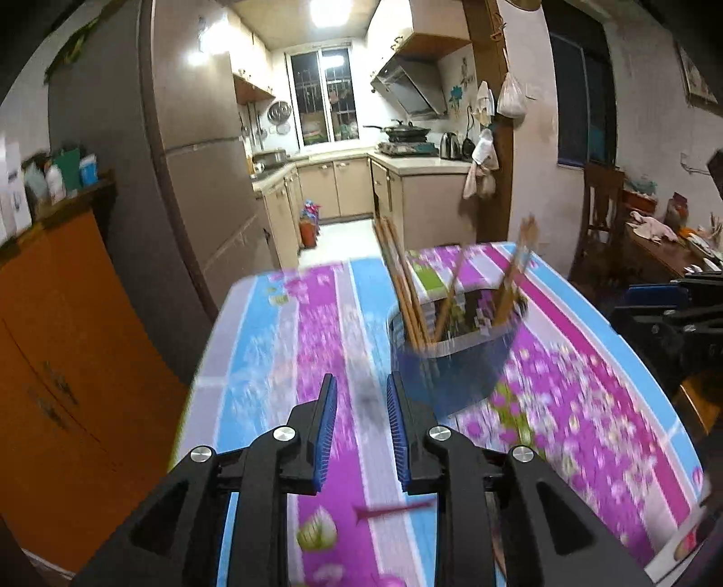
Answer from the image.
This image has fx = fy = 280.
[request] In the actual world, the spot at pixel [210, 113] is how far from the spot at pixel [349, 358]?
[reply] About 0.924 m.
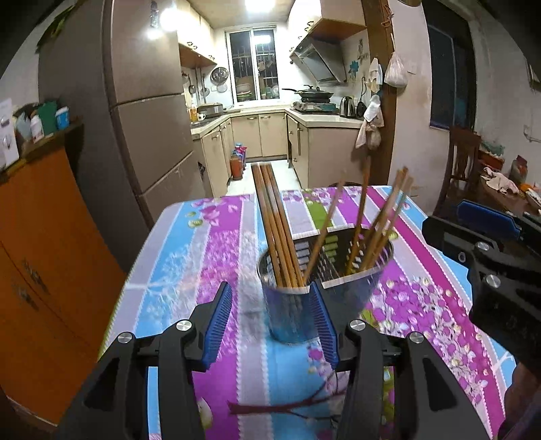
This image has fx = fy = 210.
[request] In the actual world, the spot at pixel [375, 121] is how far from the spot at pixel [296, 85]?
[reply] About 2.158 m.
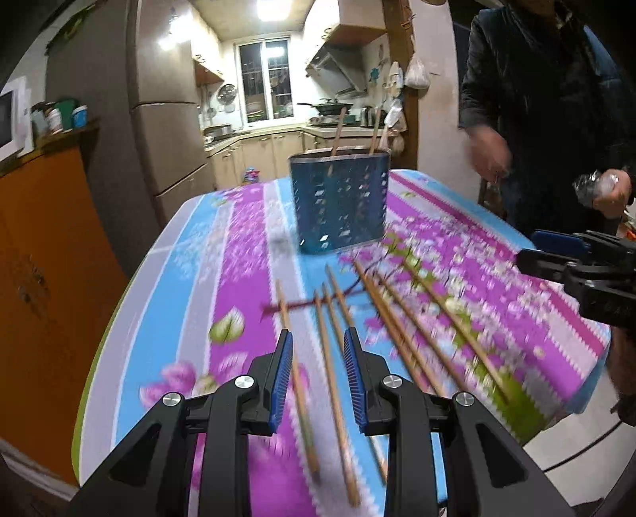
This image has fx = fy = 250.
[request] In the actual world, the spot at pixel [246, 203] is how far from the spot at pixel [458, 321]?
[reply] About 0.526 m.
